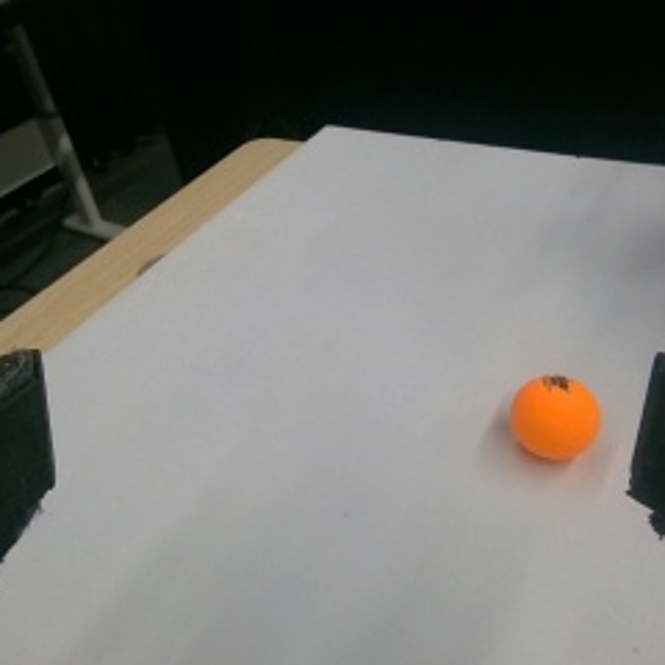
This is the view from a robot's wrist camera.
Not the length, the width: how wide is the orange ping-pong ball (mm)? 38 millimeters
From the camera, how far is the orange ping-pong ball (mm)? 273 millimeters
